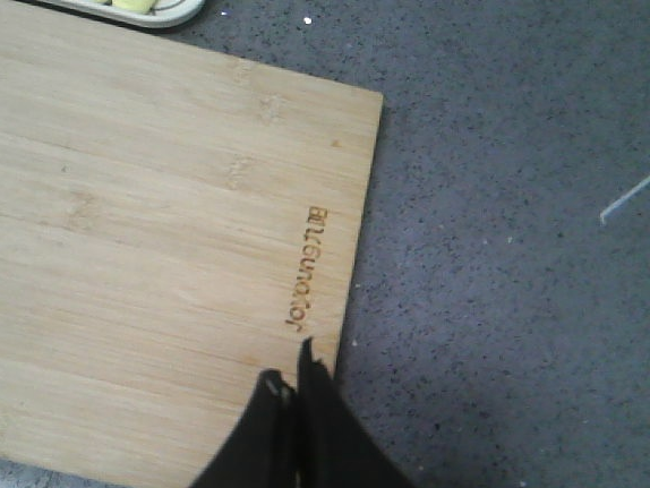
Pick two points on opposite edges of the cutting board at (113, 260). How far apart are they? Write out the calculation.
Real span ≈ 23.6 cm
Edges: (71, 473), (158, 37)
Span in pixels = √((158 - 71)² + (473 - 37)²) = 445 px
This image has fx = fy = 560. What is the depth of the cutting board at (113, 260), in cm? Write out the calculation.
Depth = focal length · real span / span in pixels = 560 · 23.6 / 445 = 29.7 cm
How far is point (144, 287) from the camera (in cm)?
27.4
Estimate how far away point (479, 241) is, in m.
0.324
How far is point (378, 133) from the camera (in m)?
0.342
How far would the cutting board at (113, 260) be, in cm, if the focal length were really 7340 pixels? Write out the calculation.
Depth = focal length · real span / span in pixels = 7340 · 23.6 / 445 = 389.3 cm
